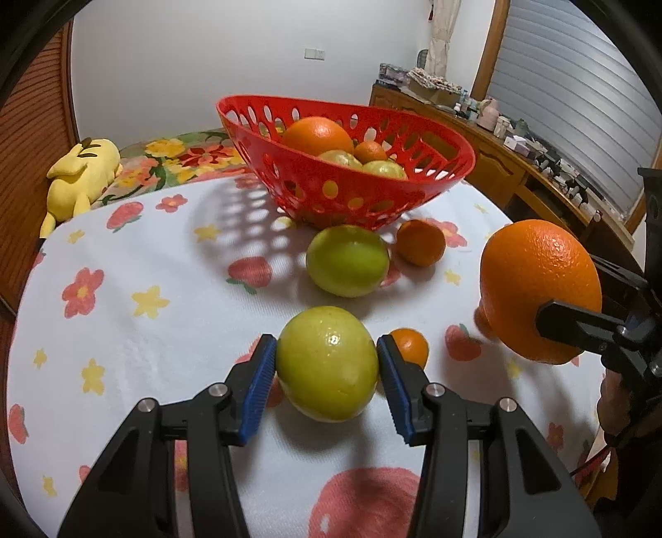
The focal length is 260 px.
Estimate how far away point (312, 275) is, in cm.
17.0
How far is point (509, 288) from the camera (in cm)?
10.5
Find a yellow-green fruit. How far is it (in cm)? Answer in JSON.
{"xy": [327, 363], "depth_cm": 9.8}
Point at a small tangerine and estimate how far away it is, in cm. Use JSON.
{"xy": [371, 151], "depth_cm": 26.3}
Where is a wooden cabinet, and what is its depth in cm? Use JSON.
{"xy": [517, 166], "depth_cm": 97.7}
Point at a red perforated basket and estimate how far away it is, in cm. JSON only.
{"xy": [413, 124], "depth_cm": 26.8}
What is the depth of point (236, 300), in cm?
16.9
